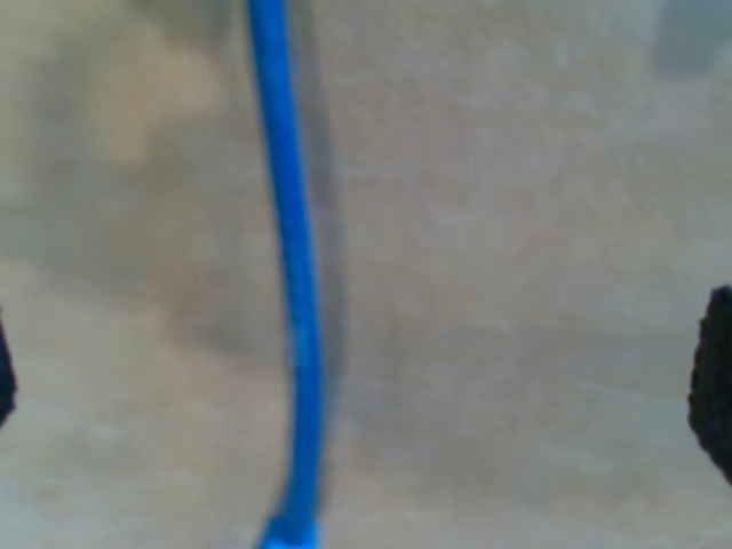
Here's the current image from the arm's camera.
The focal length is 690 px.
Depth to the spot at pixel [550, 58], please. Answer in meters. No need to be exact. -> 0.18 meters.
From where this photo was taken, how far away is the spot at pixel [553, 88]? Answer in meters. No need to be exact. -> 0.19 meters.
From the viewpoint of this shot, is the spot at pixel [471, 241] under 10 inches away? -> Yes.
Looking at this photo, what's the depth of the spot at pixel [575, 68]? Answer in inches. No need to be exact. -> 7 inches.
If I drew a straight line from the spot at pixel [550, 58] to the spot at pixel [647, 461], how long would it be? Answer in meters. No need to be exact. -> 0.14 meters.
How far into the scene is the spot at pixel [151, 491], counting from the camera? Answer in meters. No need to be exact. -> 0.26 meters.
